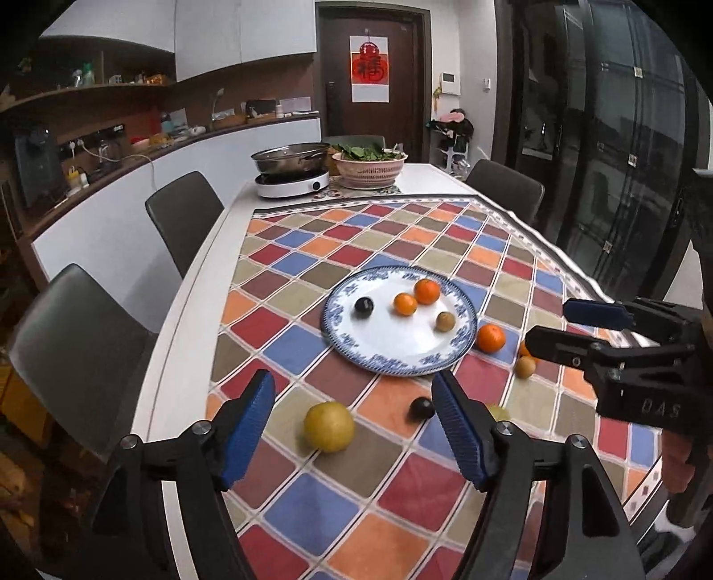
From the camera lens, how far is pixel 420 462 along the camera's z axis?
0.760ft

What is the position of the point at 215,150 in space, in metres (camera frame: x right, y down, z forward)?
(-0.981, -1.084, 1.543)

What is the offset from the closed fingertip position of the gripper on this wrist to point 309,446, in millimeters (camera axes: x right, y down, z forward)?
(-44, 111, 119)

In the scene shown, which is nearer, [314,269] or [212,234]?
[314,269]

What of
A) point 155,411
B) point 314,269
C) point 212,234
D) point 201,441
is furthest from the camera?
point 212,234

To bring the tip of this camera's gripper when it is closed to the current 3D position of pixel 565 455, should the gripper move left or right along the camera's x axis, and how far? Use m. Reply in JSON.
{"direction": "right", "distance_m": 0.068}

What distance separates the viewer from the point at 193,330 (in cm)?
37.7

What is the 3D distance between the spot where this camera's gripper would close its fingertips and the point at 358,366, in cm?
20.0

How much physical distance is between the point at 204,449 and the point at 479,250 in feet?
1.91

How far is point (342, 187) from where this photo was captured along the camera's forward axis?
0.87 m

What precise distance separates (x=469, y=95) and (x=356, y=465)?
253.6 cm

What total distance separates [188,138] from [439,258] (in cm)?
194.6

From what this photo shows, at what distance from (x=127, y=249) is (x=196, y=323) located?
80.8 centimetres

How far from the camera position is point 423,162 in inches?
86.28

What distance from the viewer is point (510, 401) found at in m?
0.27

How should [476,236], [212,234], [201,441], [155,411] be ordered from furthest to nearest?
[212,234]
[476,236]
[155,411]
[201,441]

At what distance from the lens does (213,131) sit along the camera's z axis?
1547mm

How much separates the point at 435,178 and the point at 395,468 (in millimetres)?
1031

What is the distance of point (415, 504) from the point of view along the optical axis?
0.651 ft

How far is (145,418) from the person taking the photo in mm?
255

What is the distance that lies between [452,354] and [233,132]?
197.6 centimetres

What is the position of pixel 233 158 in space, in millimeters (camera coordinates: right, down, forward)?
(-856, -1030, 1624)

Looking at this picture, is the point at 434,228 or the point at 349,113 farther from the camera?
the point at 349,113

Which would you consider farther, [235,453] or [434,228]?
[434,228]

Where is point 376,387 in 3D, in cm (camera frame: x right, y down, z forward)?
(2.6, 9.6, 30.2)

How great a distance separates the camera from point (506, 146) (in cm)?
154.4

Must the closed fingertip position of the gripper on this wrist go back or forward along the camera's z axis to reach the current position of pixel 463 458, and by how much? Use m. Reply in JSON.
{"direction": "back", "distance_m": 0.055}
